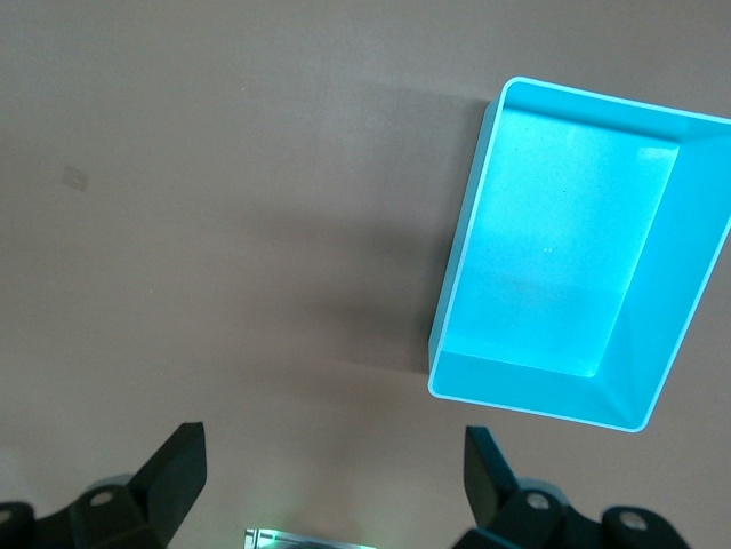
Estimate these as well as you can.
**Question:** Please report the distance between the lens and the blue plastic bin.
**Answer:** 51.6cm

